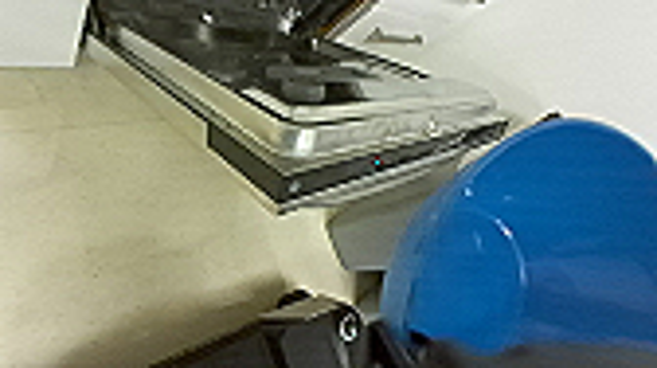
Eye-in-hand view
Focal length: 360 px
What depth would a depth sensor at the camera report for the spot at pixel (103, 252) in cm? 81.7
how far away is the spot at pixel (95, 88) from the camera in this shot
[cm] 87.2
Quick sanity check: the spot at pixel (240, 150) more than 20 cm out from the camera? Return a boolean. true
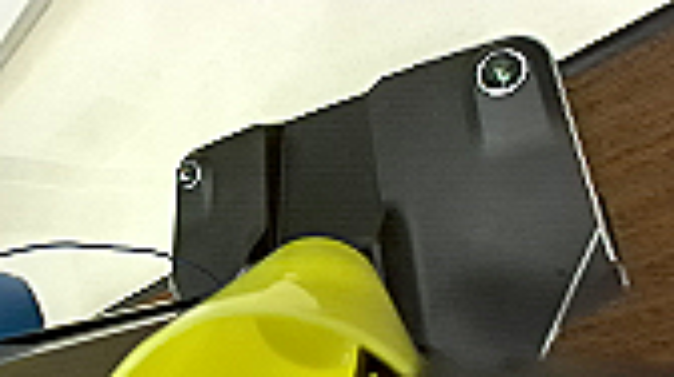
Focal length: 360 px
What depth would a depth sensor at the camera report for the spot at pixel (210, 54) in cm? 103.4
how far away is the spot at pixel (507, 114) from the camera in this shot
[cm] 42.6
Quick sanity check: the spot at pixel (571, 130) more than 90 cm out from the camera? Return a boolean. false
